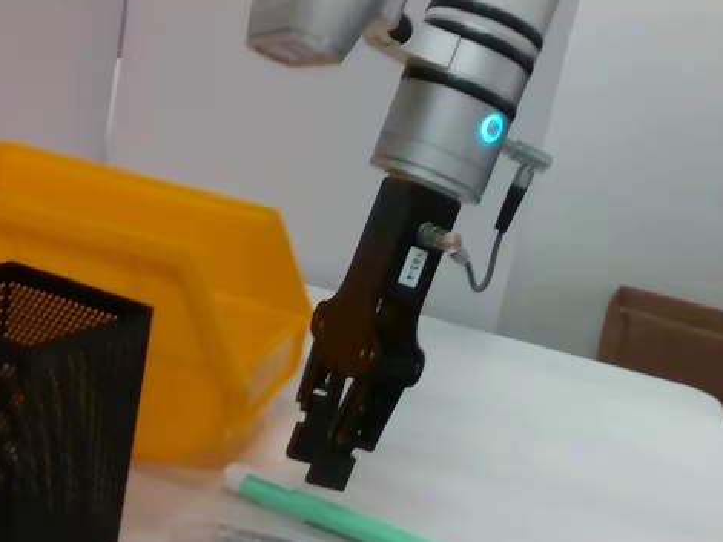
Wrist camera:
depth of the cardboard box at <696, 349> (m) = 2.44
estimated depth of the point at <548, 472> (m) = 0.57
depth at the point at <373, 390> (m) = 0.43
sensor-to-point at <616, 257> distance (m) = 2.78
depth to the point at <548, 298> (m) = 2.84
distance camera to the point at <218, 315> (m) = 0.44
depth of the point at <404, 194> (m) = 0.43
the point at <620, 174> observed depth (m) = 2.72
